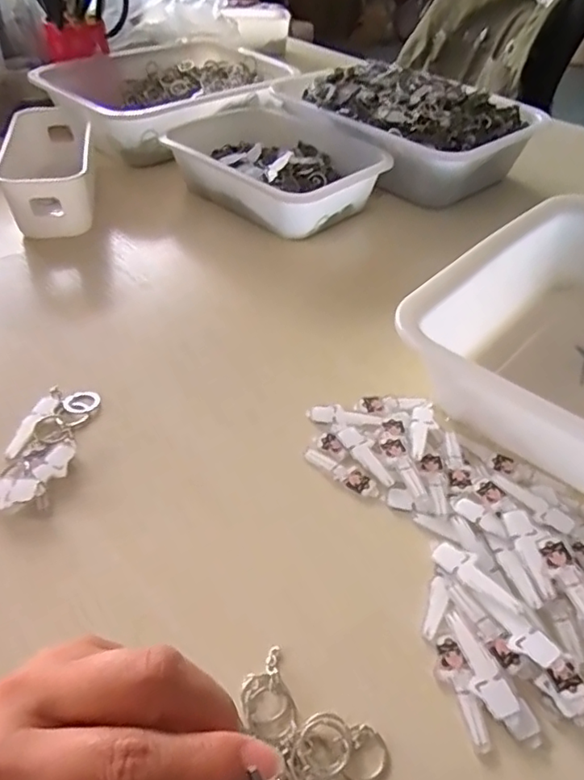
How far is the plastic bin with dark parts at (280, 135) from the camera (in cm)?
72.9
